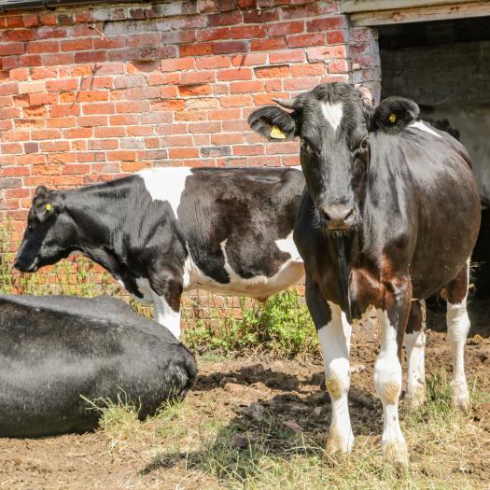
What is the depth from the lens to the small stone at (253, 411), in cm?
594.9
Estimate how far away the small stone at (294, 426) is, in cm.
561.3
